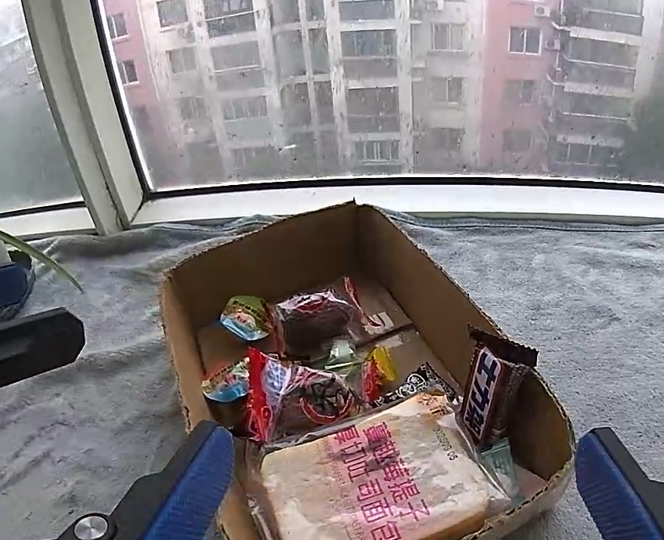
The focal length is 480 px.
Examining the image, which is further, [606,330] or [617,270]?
[617,270]

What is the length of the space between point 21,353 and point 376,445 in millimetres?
173

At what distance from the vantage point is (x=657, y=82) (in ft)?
1.152

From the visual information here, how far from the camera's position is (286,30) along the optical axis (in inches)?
15.37

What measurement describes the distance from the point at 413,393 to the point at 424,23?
30.0cm

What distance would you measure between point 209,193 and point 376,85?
209 millimetres

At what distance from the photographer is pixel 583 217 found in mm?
414

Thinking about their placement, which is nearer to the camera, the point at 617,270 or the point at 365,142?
the point at 617,270

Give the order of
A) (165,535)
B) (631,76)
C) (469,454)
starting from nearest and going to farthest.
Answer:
(165,535), (469,454), (631,76)

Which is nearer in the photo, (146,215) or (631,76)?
(631,76)

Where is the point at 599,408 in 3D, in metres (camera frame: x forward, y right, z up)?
(0.268, 0.171, -0.089)

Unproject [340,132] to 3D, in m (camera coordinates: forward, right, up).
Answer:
(0.447, 0.006, 0.130)

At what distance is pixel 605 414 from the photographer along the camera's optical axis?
0.264 m

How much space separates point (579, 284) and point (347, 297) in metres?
0.192

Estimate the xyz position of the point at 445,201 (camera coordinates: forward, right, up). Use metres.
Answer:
(0.445, 0.106, 0.066)

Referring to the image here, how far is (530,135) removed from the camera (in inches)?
16.37

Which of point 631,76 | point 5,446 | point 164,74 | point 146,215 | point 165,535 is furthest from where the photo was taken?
point 146,215

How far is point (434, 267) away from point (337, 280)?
109mm

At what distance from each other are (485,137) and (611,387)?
0.842 feet

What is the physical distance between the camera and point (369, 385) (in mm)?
293

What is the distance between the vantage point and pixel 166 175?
1.652ft

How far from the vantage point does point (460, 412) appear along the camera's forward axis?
0.262 m

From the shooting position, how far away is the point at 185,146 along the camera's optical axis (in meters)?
0.478
